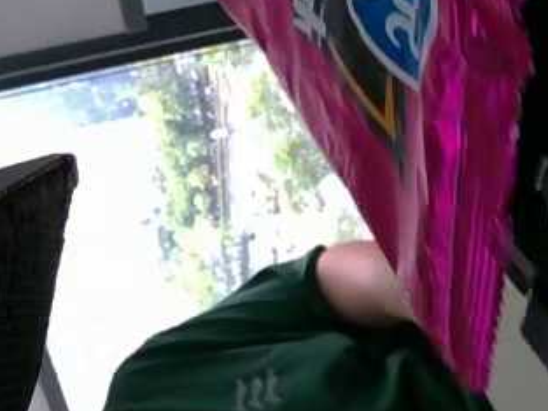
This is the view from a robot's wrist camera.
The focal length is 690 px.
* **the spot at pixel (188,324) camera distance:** 75.3 cm
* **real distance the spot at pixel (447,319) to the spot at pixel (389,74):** 4.0 cm
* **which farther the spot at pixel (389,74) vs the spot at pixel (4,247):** the spot at pixel (389,74)
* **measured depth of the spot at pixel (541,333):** 11.6 cm
